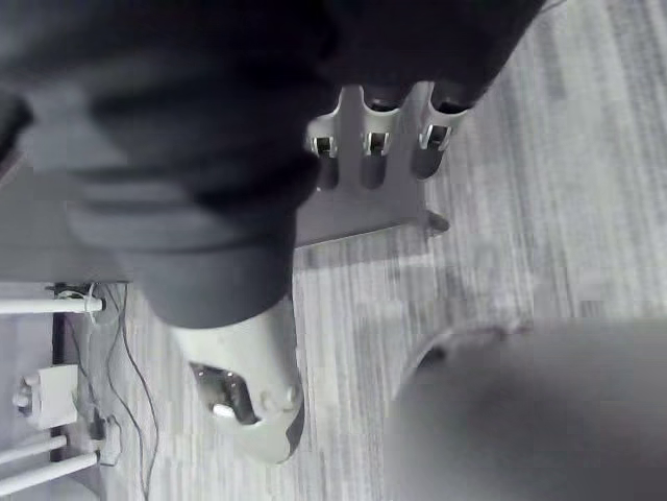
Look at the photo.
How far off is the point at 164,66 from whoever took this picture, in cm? 3.9
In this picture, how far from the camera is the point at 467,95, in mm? 100
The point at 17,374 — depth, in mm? 1435
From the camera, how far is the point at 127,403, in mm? 1172
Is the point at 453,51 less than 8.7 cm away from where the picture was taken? yep
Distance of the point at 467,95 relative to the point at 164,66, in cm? 9.4
